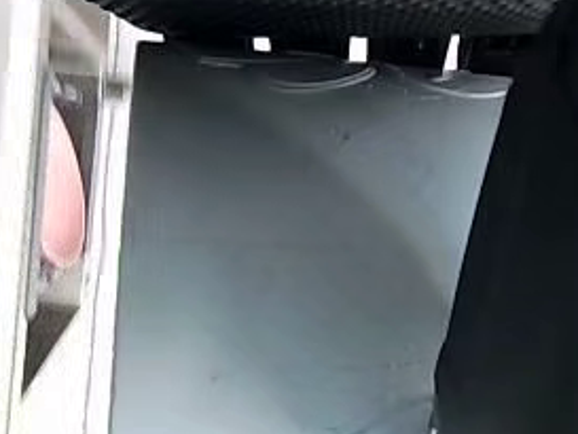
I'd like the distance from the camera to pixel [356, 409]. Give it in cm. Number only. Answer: 9.0
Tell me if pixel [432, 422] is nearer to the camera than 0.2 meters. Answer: yes
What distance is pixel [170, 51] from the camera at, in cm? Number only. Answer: 9.7
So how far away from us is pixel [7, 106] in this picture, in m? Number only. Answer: 0.443
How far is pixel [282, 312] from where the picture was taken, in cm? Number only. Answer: 9.1
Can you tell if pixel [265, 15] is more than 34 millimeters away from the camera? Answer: yes
